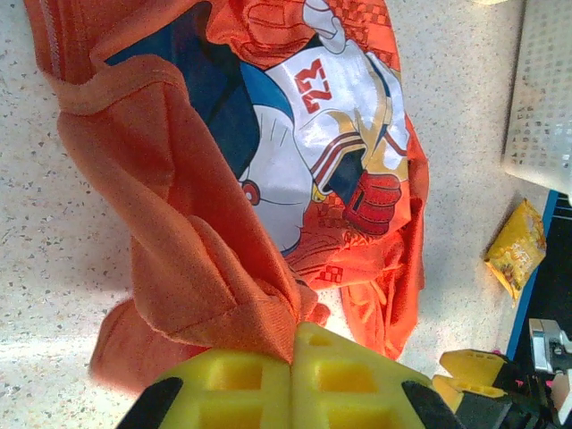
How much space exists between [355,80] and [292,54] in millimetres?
68

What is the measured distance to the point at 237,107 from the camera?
27.0 cm

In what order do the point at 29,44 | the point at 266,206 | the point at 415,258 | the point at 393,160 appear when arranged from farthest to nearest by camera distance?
1. the point at 415,258
2. the point at 393,160
3. the point at 266,206
4. the point at 29,44

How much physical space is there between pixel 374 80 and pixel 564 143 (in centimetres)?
29.1

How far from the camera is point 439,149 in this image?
1.413 ft

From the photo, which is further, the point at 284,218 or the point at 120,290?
the point at 284,218

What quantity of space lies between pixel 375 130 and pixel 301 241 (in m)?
0.127

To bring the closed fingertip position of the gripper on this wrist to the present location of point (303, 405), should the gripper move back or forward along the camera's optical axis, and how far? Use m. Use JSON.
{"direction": "back", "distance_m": 0.038}

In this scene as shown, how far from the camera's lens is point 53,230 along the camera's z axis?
0.720 ft

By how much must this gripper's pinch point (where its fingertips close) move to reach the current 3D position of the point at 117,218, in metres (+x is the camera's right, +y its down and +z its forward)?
(-0.118, -0.031, 0.146)

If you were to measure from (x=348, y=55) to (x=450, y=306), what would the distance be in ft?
1.310

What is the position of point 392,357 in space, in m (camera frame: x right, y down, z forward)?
(0.134, 0.179, 0.434)

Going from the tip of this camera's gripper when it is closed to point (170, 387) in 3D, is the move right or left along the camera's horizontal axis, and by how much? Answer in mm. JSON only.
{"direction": "left", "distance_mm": 21}

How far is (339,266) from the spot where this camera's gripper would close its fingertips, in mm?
240

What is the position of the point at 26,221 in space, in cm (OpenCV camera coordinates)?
(-15.9, 0.4, 21.1)

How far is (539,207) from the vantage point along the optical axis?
63.1 cm

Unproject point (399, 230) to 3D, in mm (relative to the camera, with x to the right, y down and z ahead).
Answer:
(126, 18, 385)

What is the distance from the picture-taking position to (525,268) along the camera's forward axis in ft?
1.868

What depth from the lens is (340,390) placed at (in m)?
0.071

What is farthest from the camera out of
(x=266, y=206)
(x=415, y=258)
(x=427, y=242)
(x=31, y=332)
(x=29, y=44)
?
(x=427, y=242)

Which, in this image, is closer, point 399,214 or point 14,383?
point 14,383

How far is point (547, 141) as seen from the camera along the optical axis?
1.477 feet

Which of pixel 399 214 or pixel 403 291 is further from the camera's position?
pixel 403 291

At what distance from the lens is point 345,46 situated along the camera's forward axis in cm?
29.5

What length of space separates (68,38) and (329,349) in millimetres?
224

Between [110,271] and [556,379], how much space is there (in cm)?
39.9

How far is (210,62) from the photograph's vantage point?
10.00 inches
